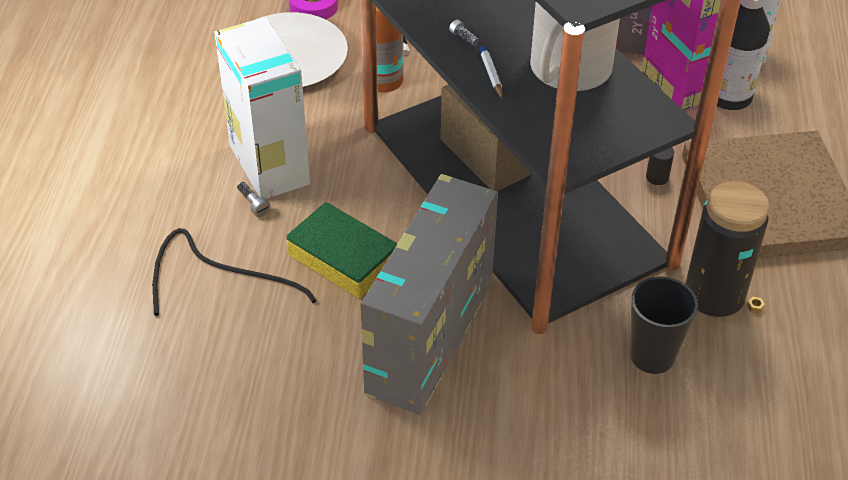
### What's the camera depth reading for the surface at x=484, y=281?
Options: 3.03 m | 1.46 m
1.46 m

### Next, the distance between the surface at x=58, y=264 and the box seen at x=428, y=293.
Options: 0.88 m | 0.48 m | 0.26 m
0.48 m

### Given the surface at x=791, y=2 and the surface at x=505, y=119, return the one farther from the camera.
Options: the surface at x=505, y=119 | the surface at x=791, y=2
the surface at x=791, y=2

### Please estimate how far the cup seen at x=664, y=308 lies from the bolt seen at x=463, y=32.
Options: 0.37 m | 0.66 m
0.37 m

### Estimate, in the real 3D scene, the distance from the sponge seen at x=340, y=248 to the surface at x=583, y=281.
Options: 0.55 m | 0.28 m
0.28 m

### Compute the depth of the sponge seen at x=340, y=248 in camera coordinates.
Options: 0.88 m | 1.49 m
1.49 m

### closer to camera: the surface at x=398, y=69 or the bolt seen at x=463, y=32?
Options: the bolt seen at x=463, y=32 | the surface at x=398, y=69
the bolt seen at x=463, y=32

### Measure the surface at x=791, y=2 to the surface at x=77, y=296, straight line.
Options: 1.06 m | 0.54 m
1.06 m

